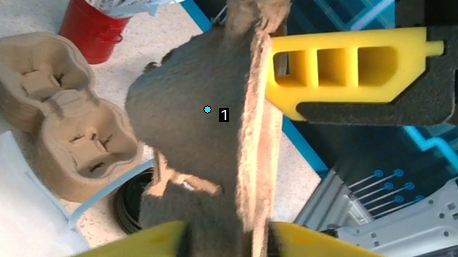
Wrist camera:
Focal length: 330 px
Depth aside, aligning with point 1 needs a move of 0.5cm left and 3.7cm up.
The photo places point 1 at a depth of 8.2cm.
